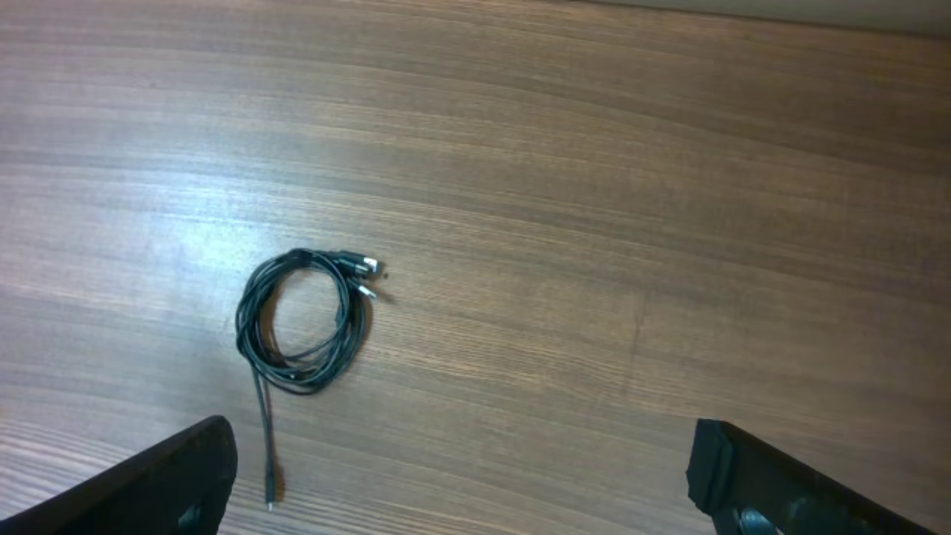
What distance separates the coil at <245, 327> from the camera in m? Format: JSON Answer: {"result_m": 0.438}
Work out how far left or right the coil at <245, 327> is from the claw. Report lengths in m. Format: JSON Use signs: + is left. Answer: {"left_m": 0.207}
